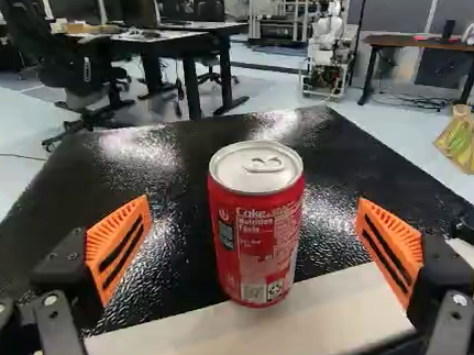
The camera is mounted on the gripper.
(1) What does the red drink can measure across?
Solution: Roughly 50 mm
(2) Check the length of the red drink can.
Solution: Roughly 112 mm
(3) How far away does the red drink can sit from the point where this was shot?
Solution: Roughly 141 mm
